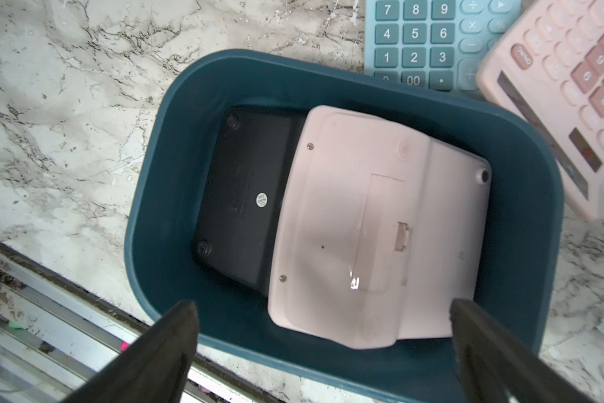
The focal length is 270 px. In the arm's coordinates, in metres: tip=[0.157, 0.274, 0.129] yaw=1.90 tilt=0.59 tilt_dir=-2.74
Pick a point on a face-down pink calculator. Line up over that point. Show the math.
Face-down pink calculator: at (376, 226)
Going straight down, the gripper lands at: (323, 280)
Gap right in the image: about 0.028 m
Gap up in the image: about 0.027 m
Image right, in the arm's axes = (cos(yaw), sin(yaw)) = (cos(1.90), sin(1.90)) = (-0.323, 0.946)
Image up, in the arm's axes = (-sin(yaw), cos(yaw)) = (-0.946, -0.323)
Move = gap right * image right + gap up * image up = 0.028 * (-0.323, 0.946) + 0.027 * (-0.946, -0.323) = (-0.035, 0.018) m
Goal = tip + move = (0.157, 0.274) + (-0.035, 0.018) = (0.122, 0.292) m
Distance to move = sqrt((-0.035)^2 + 0.018^2) = 0.039 m
Lined up already (within 0.02 m)? 0.039 >= 0.02, so no
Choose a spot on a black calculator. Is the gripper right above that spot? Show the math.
Black calculator: at (239, 186)
Going straight down, the gripper lands at: (323, 280)
Gap right in the image: about -0.064 m
Gap up in the image: about 0.049 m
Image right, in the arm's axes = (cos(yaw), sin(yaw)) = (cos(1.90), sin(1.90)) = (-0.323, 0.946)
Image up, in the arm's axes = (-sin(yaw), cos(yaw)) = (-0.946, -0.323)
Move = gap right * image right + gap up * image up = -0.064 * (-0.323, 0.946) + 0.049 * (-0.946, -0.323) = (-0.026, -0.076) m
Goal = tip + move = (0.157, 0.274) + (-0.026, -0.076) = (0.131, 0.198) m
Distance to move = sqrt((-0.026)^2 + (-0.076)^2) = 0.080 m
Lined up (within 0.02 m)? 0.080 >= 0.02, so no
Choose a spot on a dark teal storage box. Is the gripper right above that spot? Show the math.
Dark teal storage box: at (157, 161)
Going straight down, the gripper lands at: (323, 280)
Gap right in the image: about -0.105 m
Gap up in the image: about 0.062 m
Image right, in the arm's axes = (cos(yaw), sin(yaw)) = (cos(1.90), sin(1.90)) = (-0.323, 0.946)
Image up, in the arm's axes = (-sin(yaw), cos(yaw)) = (-0.946, -0.323)
Move = gap right * image right + gap up * image up = -0.105 * (-0.323, 0.946) + 0.062 * (-0.946, -0.323) = (-0.025, -0.119) m
Goal = tip + move = (0.157, 0.274) + (-0.025, -0.119) = (0.132, 0.155) m
Distance to move = sqrt((-0.025)^2 + (-0.119)^2) = 0.122 m
Lined up (within 0.02 m)? 0.122 >= 0.02, so no
